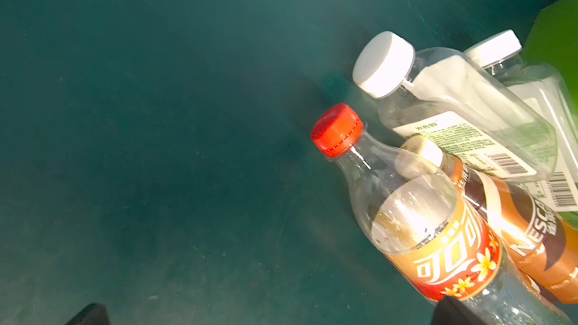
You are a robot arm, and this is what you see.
Input: With 32 mm more along my pointing direction, would I still be short of the orange label at (x=453, y=265)? (Y/N)
Output: Y
Input: What distance is the orange-brown bottle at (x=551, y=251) from the camera at?
Output: Looking through the camera, the orange-brown bottle is about 216 mm away.
Input: How far must the arm move sideways so the gripper is aligned with the orange-brown bottle?
Output: Laterally, the orange-brown bottle lies away from the gripper tips by 196 mm to the right.
Input: how much sideways and how much vertical for the gripper to target the white cap at (x=383, y=65)
Output: To center the white cap at (x=383, y=65) on the tool axis, the gripper moves 75 mm to the right and 30 mm up.
Input: Left or right of the gripper: the orange label at (x=453, y=265)?
Output: To center on the orange label at (x=453, y=265), the arm must translate right.
